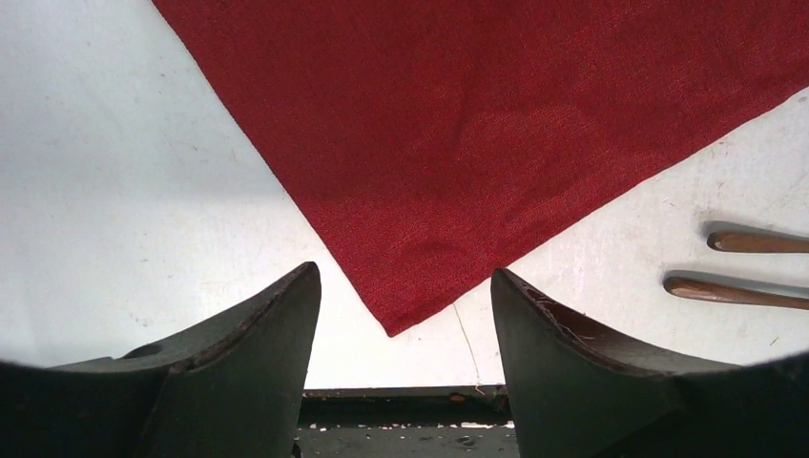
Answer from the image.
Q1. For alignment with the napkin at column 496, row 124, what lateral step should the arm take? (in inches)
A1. right 1.9

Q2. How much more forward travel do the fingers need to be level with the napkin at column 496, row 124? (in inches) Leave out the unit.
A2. 3.7

